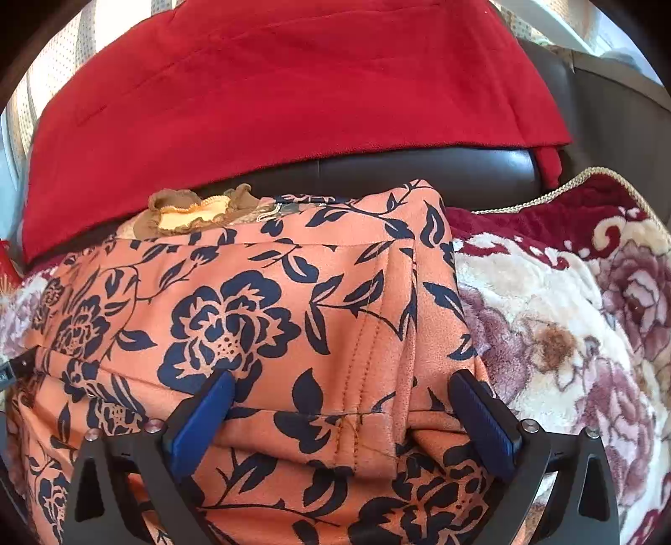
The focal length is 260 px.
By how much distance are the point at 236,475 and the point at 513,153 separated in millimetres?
449

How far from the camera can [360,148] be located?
0.281 metres

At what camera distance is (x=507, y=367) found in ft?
0.411

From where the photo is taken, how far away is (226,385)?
3.95 inches

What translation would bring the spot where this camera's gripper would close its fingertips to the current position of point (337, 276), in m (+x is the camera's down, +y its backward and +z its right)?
(-0.045, -0.002, -0.002)

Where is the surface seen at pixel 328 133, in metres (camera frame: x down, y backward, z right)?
(-0.198, -0.277, -0.013)

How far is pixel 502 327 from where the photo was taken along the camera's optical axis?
5.73 inches

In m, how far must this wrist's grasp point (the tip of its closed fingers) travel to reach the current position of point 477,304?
0.104

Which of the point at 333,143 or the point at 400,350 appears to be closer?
the point at 400,350

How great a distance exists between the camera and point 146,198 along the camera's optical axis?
11.68 inches

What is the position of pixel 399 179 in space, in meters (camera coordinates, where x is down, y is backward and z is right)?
(-0.139, -0.288, 0.075)

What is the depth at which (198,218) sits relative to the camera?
24.6cm

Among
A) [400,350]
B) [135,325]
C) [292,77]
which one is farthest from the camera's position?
[292,77]

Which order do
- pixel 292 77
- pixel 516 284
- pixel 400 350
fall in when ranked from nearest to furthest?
pixel 400 350
pixel 516 284
pixel 292 77

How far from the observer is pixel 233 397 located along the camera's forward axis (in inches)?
4.14

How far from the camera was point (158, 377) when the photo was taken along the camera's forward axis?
108mm

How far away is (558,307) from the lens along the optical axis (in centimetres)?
15.7

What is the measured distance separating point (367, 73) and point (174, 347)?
0.374 metres

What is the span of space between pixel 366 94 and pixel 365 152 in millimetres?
90

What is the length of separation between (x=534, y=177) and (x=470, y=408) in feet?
1.246

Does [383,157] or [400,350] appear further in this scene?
[383,157]

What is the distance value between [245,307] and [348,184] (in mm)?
220

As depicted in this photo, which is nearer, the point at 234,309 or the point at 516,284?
the point at 234,309

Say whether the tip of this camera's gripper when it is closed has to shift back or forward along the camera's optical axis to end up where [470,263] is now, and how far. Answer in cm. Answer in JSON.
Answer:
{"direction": "forward", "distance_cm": 6.6}

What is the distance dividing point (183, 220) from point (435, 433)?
29.8 centimetres

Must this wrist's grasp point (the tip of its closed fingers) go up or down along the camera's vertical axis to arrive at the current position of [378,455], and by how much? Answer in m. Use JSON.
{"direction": "down", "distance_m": 0.023}

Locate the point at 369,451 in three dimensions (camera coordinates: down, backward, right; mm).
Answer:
(58, -81, 11)
